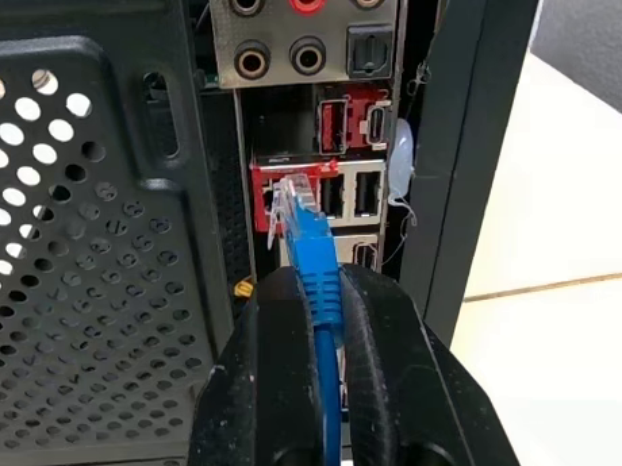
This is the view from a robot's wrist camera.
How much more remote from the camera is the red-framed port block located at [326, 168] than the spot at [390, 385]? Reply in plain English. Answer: From the viewpoint, the red-framed port block located at [326, 168] is farther than the spot at [390, 385] by approximately 6.2 centimetres.
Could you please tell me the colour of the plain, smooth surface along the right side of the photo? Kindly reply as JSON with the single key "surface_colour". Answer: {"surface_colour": "white"}
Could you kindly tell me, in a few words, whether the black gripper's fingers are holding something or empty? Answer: holding something
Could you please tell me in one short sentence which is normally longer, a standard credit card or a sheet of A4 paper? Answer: A sheet of A4 paper is longer than a standard credit card.
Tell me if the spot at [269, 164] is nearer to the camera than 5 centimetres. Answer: No.
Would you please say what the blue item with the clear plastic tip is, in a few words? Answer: an Ethernet cable
